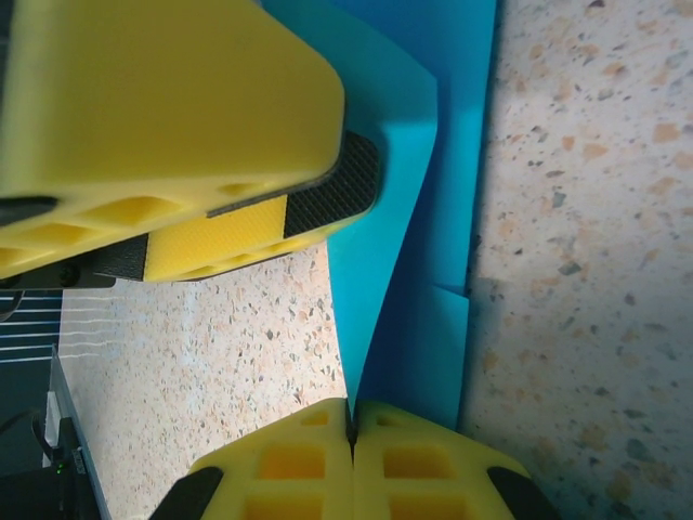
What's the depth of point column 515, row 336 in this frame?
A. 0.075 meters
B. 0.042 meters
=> A
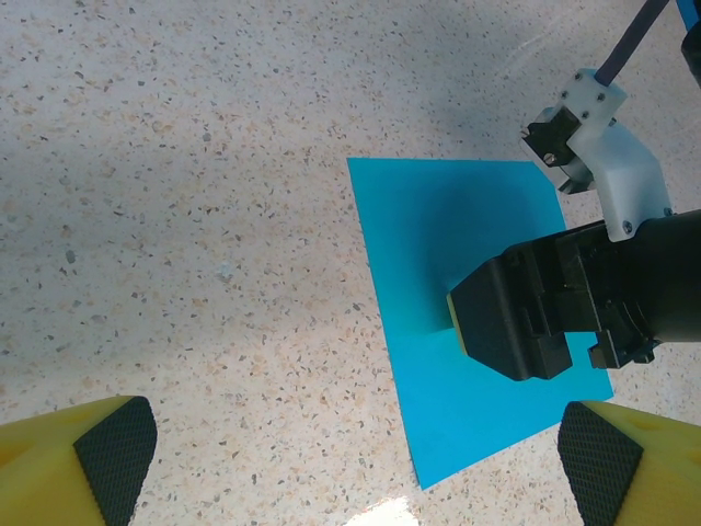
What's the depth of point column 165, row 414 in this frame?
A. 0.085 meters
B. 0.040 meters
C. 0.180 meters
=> C
